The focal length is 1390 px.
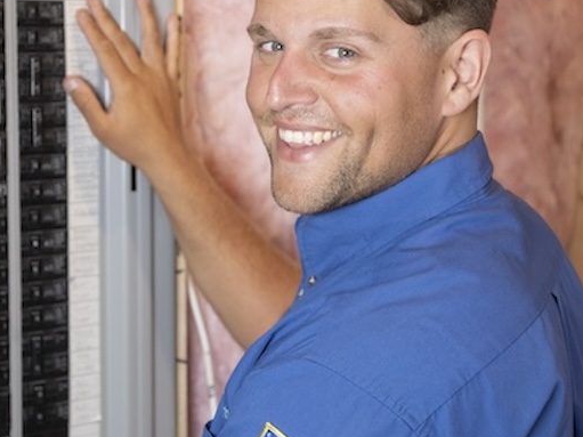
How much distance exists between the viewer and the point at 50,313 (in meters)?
1.67

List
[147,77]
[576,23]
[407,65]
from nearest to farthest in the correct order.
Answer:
[407,65]
[147,77]
[576,23]

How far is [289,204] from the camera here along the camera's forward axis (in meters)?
1.42

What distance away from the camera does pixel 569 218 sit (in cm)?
224

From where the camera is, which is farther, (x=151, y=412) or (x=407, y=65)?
(x=151, y=412)

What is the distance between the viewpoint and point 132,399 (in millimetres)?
1752

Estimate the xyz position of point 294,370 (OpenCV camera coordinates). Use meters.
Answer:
(0.00, 0.13, 1.15)

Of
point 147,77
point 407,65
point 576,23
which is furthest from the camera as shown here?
point 576,23

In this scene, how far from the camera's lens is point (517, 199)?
4.86ft

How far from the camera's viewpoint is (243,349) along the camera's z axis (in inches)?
71.7

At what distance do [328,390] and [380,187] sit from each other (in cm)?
29

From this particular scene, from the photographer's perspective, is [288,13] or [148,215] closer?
[288,13]

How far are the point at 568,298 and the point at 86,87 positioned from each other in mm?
611

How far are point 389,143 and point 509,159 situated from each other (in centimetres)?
76

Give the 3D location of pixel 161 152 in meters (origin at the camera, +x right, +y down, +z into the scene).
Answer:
(-0.16, -0.08, 1.67)

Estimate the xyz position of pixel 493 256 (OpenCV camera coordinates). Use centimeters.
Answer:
(18, 3, 128)

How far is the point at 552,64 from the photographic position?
2.16 meters

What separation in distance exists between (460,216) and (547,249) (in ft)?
0.41

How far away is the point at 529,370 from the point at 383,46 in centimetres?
34

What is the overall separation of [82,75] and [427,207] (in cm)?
52

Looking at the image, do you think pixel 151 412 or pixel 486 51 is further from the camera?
pixel 151 412

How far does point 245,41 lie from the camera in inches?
71.0

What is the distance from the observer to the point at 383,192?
4.48ft
